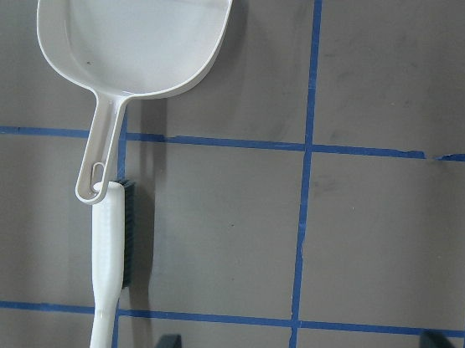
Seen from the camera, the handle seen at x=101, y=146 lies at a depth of 43.4 cm.
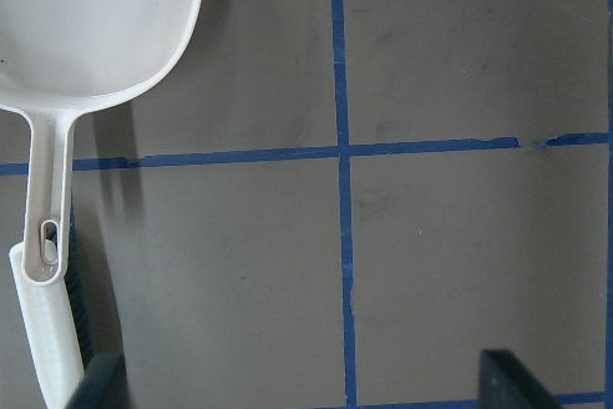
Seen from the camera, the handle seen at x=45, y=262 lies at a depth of 42.8 cm.
